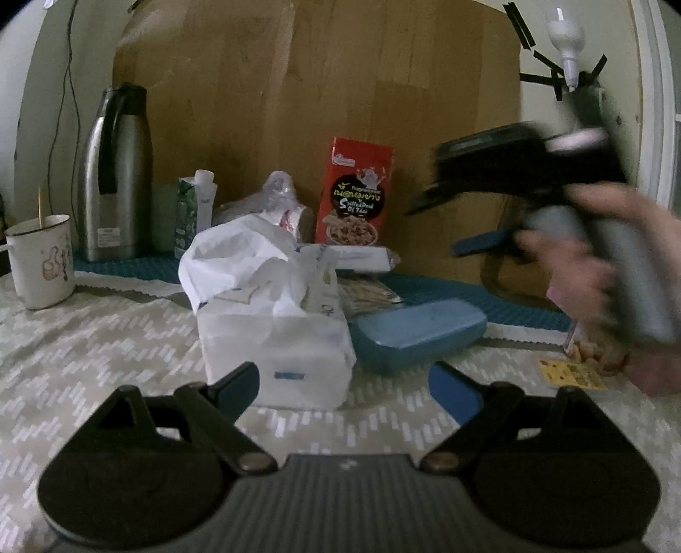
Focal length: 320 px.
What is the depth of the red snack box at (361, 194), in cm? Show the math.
Real size ≈ 8.2 cm
Opposite edges: (322, 188), (386, 199)
Size in the image = √((386 - 322)² + (199 - 188)²) = 65 px
Depth = focal length × real size / size in the image = 320 × 8.2 / 65 = 40.4 cm
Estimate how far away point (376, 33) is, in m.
0.385
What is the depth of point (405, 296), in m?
0.396
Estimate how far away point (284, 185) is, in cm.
45.2
